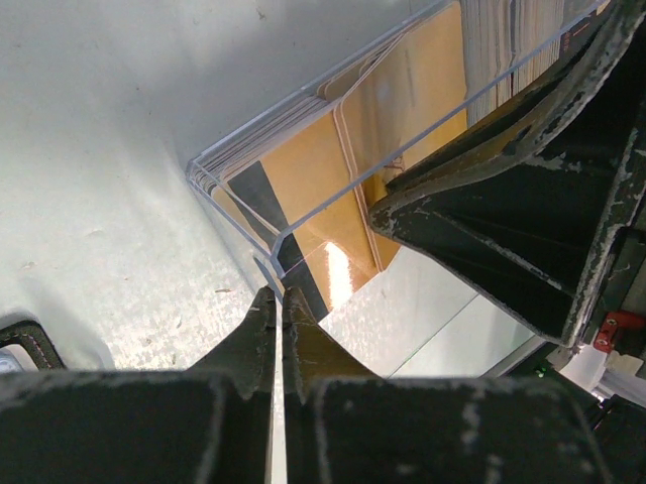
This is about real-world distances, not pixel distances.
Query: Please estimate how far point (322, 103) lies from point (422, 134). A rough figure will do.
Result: ~53mm
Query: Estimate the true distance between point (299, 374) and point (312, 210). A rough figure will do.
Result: ~85mm
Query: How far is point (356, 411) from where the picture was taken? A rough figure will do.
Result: ~33mm
